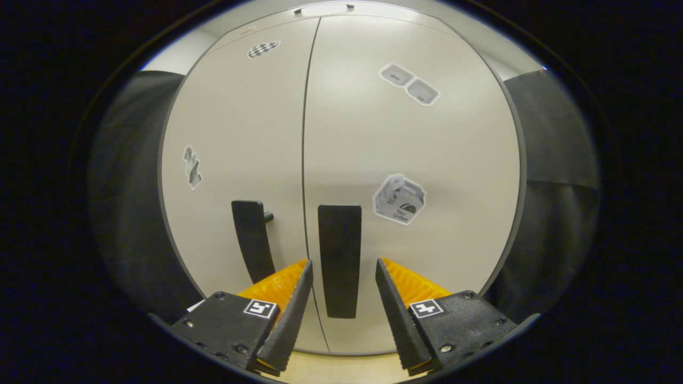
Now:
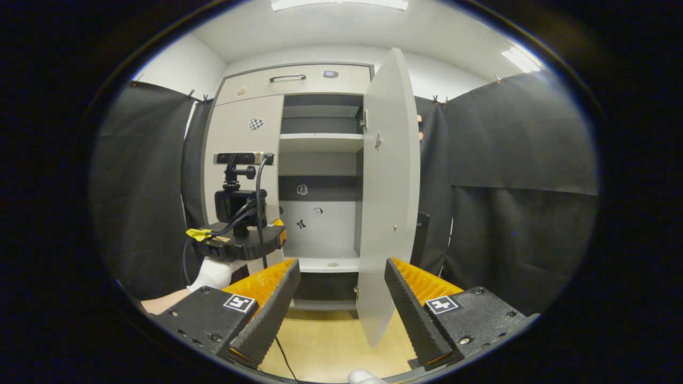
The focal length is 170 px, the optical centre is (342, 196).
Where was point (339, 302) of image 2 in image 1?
hidden
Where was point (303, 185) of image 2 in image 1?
hidden
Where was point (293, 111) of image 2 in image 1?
hidden
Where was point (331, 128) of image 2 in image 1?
hidden
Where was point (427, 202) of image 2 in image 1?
hidden
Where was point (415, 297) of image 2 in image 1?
on the gripper
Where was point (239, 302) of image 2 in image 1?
on the gripper
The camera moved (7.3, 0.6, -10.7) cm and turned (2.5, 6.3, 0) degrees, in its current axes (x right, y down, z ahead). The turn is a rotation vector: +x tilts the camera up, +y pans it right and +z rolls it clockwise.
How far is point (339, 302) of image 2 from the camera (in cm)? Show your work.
Same point in image 1: hidden, so can't triangulate
Depth ≈ 46.0 cm
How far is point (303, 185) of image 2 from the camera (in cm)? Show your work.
Same point in image 1: hidden, so can't triangulate
Depth ≈ 52.8 cm
